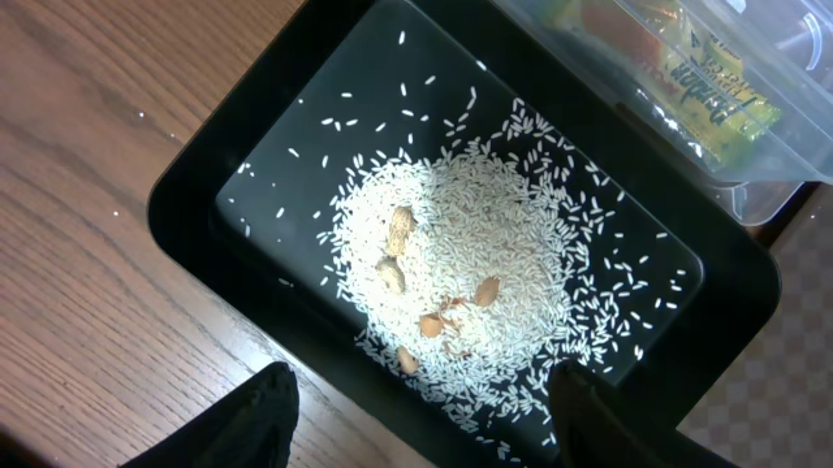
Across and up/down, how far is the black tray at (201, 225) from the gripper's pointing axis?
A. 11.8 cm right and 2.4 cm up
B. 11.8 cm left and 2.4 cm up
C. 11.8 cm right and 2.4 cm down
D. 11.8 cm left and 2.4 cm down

D

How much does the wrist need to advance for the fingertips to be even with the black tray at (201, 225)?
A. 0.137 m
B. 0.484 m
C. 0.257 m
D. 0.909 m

A

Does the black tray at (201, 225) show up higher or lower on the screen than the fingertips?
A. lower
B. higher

B

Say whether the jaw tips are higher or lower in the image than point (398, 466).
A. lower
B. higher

B

